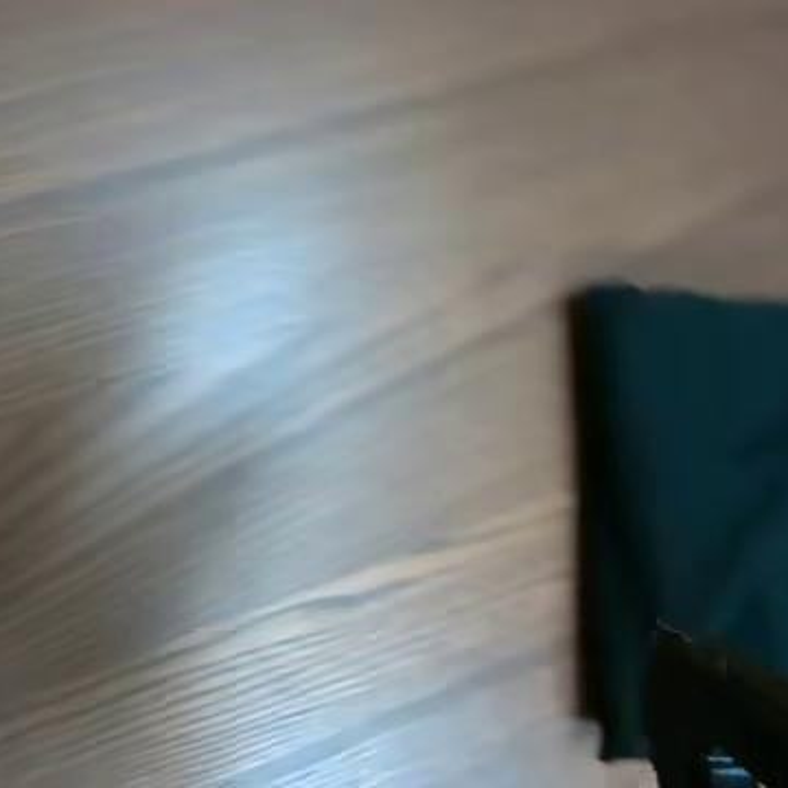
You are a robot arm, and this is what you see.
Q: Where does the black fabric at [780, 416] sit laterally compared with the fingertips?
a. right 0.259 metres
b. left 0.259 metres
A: a. right 0.259 metres
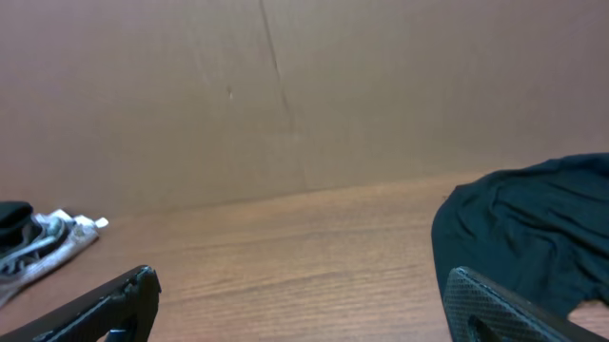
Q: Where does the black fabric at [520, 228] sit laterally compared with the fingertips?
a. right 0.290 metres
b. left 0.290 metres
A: a. right 0.290 metres
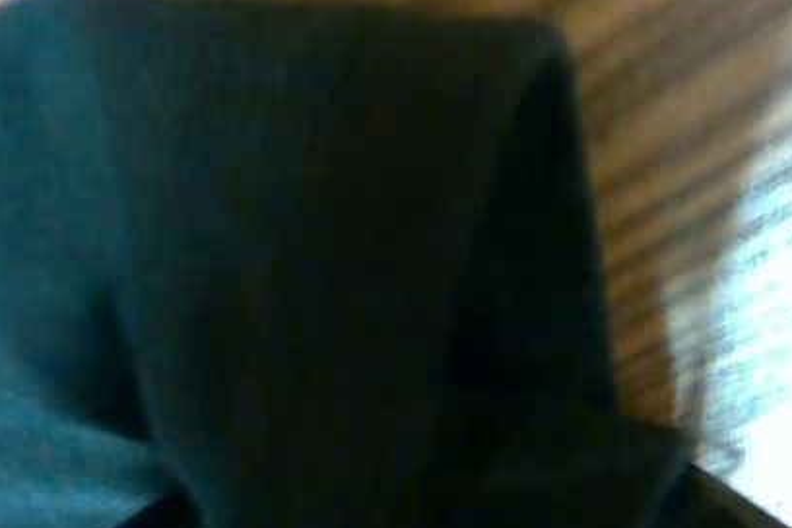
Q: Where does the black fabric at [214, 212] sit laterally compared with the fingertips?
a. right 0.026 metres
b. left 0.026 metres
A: b. left 0.026 metres
